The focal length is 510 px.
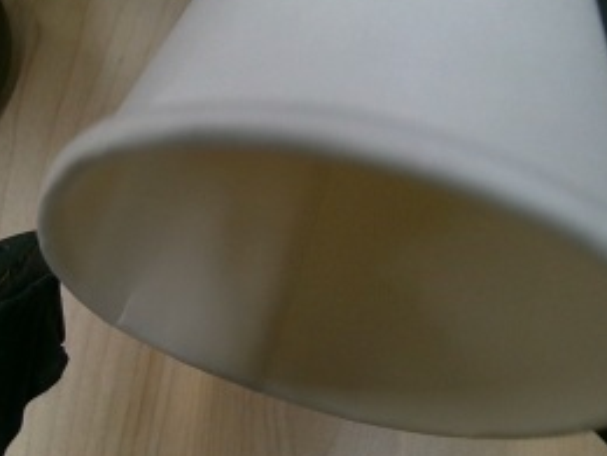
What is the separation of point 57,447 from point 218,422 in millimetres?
52

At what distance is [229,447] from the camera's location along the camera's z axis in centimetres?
16.4

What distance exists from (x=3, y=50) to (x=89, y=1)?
0.140ft

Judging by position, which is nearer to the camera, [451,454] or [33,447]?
[33,447]

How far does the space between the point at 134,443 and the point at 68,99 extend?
0.13 m

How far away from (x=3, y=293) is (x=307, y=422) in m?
0.13

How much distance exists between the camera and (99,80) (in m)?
0.19

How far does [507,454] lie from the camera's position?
0.19 m

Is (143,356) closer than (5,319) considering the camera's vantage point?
No

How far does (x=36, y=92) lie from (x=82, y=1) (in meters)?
0.04

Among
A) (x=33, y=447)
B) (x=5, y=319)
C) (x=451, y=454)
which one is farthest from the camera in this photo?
(x=451, y=454)

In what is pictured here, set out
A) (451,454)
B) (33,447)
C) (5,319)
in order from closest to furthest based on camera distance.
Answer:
1. (5,319)
2. (33,447)
3. (451,454)

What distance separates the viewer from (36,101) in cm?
17.9

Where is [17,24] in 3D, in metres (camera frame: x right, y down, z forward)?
(-0.110, -0.079, 0.185)

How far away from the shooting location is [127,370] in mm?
162

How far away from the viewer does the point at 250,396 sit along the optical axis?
171 mm

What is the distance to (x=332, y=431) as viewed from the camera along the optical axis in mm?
175

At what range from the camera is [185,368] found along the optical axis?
167mm

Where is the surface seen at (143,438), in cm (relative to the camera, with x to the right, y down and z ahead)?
(-5.2, 6.9, 15.7)

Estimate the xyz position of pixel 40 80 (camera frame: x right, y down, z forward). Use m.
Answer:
(-0.099, -0.056, 0.181)

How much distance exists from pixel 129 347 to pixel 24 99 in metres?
0.10

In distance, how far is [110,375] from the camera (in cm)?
16.0

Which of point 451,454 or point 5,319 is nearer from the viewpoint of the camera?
point 5,319
